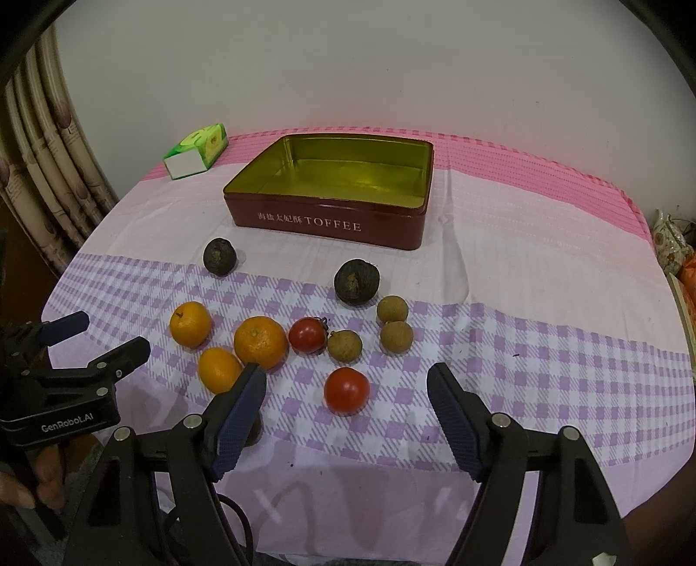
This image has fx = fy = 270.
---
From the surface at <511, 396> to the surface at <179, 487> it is 21.7 centimetres.
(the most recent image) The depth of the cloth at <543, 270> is 24.0 centimetres.
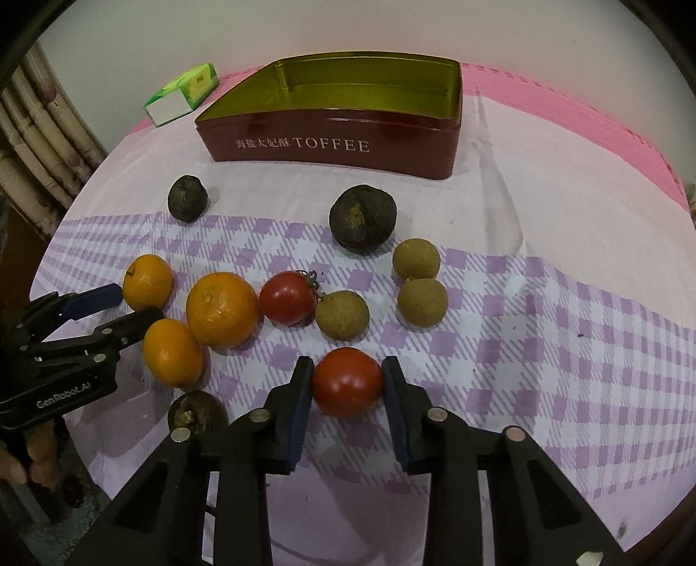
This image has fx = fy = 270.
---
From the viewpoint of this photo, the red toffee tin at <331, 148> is 17.6 centimetres away.
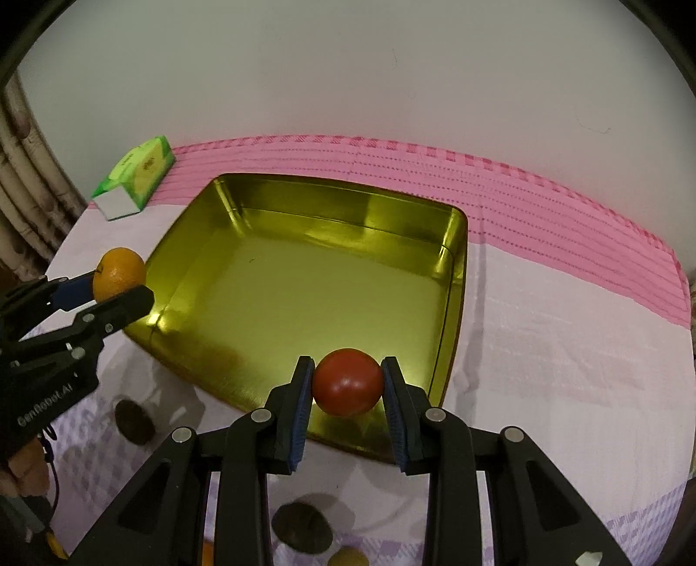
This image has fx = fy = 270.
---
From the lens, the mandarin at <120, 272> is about 10.8 centimetres away.
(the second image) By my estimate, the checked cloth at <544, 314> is 11.7 centimetres from the camera.
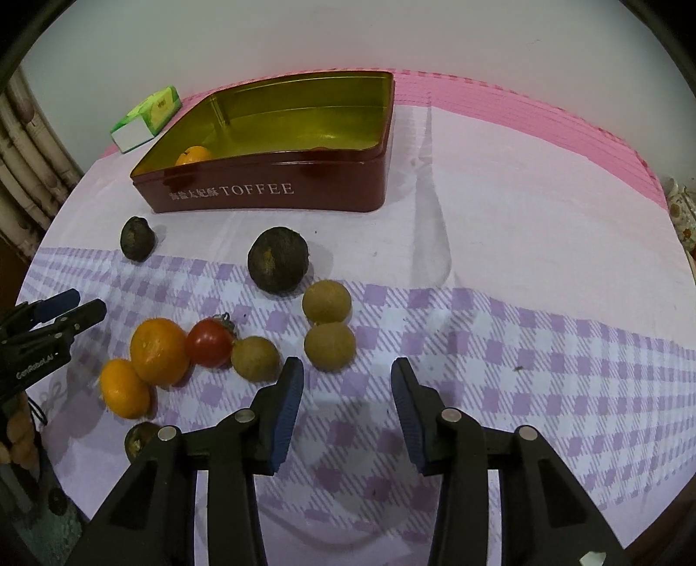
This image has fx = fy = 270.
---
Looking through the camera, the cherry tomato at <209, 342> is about 12.8 centimetres away.
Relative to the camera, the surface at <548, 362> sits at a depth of 12.6 centimetres.
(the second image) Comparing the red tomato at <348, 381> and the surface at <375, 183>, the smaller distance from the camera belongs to the red tomato at <348, 381>.
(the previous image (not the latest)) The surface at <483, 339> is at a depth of 18.3 centimetres.
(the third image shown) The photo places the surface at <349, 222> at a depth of 22.7 centimetres.
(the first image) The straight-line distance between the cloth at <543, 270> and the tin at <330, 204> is 24.5 centimetres.
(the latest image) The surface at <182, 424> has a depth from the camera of 12.8 centimetres.
